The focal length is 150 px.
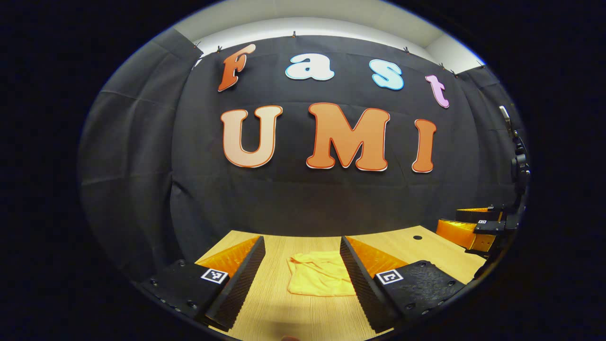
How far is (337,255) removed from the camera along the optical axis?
529 mm

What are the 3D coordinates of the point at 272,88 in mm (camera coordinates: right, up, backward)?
(-143, 450, -588)

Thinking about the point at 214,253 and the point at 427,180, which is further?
the point at 427,180

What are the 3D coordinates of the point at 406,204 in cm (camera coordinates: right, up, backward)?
(55.6, -18.2, -66.2)

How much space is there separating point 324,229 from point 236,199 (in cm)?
46.6

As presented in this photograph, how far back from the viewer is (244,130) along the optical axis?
0.620 m

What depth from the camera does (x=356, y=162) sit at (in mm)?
637

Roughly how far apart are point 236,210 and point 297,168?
1.254 feet

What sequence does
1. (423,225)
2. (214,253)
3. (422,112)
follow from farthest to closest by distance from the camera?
(423,225) → (422,112) → (214,253)

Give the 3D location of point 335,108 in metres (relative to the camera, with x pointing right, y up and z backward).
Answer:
(0.142, 0.329, -0.596)

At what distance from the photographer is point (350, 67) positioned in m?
0.559

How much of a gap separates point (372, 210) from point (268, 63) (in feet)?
3.287

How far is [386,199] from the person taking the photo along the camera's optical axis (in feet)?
2.190

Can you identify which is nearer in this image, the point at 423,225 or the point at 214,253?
the point at 214,253

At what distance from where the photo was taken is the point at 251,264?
0.320 ft

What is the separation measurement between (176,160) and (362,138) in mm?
906

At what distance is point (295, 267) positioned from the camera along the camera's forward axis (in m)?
0.454

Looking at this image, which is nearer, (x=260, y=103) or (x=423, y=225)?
(x=260, y=103)

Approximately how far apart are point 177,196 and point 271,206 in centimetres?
50.0

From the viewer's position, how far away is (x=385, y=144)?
0.603 metres

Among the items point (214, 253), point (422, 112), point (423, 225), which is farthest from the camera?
point (423, 225)

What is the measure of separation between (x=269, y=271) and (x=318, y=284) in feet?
0.599

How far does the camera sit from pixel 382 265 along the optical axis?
0.269 feet
